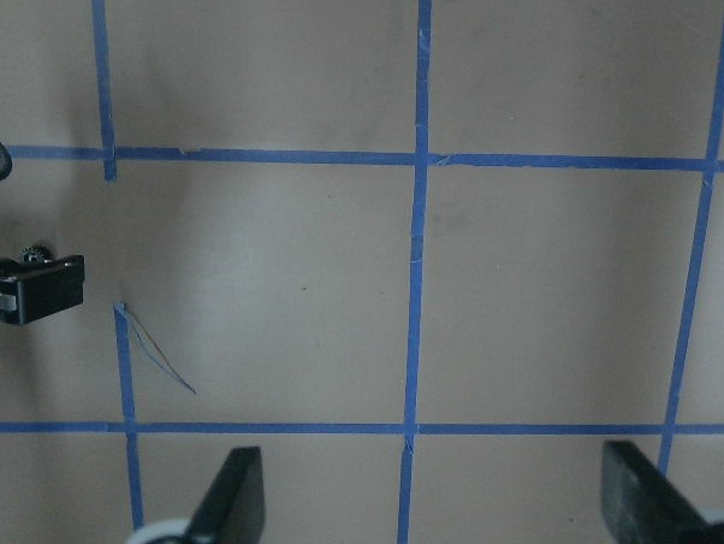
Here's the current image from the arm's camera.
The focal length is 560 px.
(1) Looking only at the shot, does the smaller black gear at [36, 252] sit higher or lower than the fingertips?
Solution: higher
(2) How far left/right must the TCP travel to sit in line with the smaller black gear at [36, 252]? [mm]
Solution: 295 millimetres left
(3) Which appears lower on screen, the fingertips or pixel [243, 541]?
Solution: pixel [243, 541]
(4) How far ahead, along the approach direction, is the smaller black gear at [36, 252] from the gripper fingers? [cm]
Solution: ~29.2 centimetres
